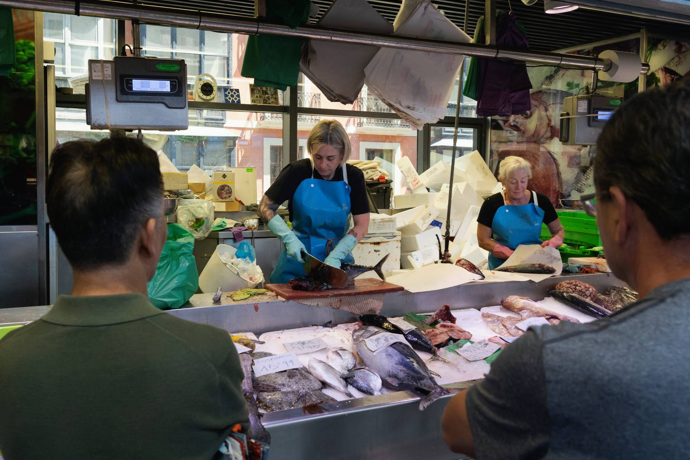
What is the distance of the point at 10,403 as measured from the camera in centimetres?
101

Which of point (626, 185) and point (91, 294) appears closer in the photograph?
point (626, 185)

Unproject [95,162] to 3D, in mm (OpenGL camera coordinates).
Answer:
(-490, 133, -1072)

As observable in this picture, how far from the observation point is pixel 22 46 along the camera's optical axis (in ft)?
13.9

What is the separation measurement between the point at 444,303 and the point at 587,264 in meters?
1.59

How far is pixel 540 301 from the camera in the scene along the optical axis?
352 centimetres

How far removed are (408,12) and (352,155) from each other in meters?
4.56

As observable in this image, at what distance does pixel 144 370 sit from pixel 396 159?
25.5 ft

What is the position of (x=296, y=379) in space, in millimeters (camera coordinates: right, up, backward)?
(-191, -592, -2174)

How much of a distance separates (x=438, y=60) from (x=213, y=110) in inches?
150

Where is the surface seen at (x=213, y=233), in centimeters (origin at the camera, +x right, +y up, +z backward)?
(-139, -3, -575)

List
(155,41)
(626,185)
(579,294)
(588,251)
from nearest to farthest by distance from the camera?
(626,185) < (579,294) < (588,251) < (155,41)

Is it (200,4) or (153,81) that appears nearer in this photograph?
(153,81)

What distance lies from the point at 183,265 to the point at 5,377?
1.79 m

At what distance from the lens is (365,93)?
316 inches

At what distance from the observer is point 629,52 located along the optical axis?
502 cm

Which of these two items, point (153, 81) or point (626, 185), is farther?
point (153, 81)

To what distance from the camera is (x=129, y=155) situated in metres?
1.11

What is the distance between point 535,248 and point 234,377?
11.2ft

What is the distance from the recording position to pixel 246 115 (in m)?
7.30

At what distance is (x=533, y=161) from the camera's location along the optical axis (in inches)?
332

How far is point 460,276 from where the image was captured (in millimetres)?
3448

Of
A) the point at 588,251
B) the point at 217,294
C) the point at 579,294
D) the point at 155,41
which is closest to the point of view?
the point at 217,294
